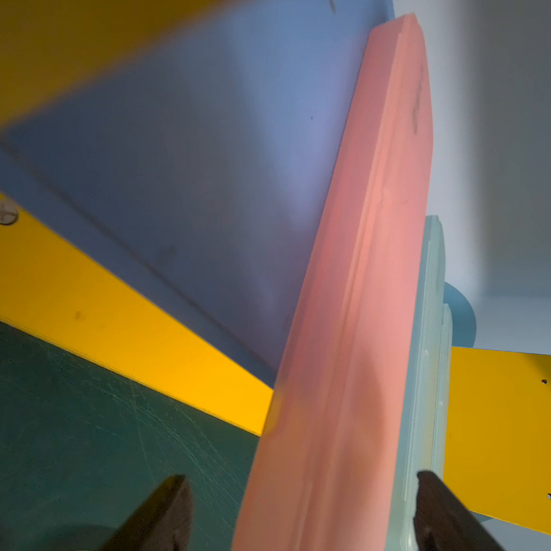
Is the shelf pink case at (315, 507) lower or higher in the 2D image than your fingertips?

lower

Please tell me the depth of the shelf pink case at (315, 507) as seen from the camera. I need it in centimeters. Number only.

6.5

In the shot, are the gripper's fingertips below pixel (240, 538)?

no

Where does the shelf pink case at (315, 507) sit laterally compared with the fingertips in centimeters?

right by 0.2

